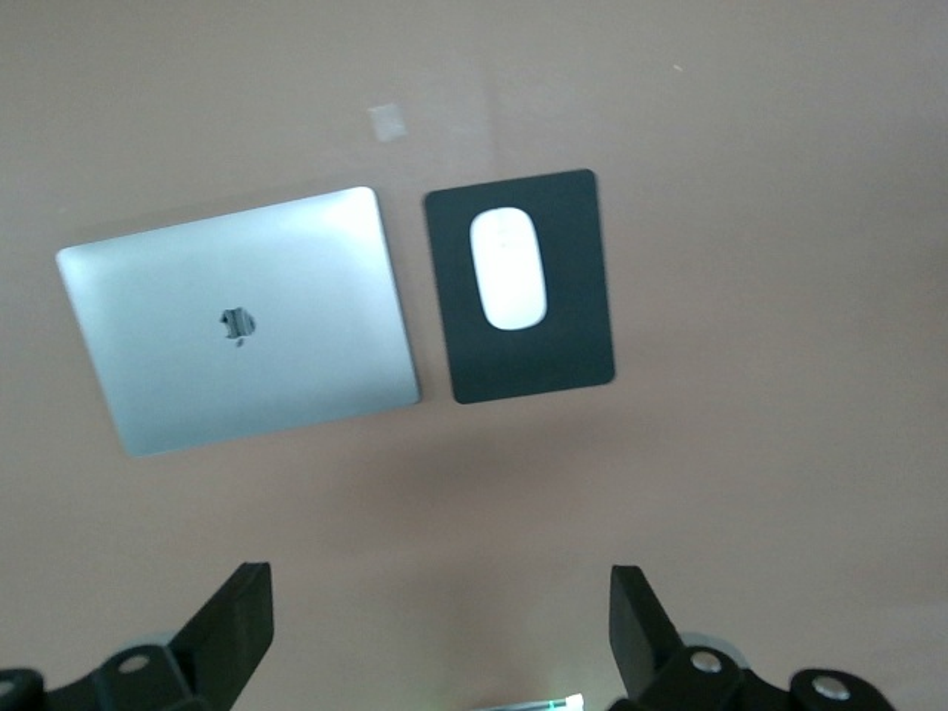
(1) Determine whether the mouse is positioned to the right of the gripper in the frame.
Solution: Yes
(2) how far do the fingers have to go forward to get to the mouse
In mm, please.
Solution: 392 millimeters
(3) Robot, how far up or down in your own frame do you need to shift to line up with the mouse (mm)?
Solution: Up 136 millimeters
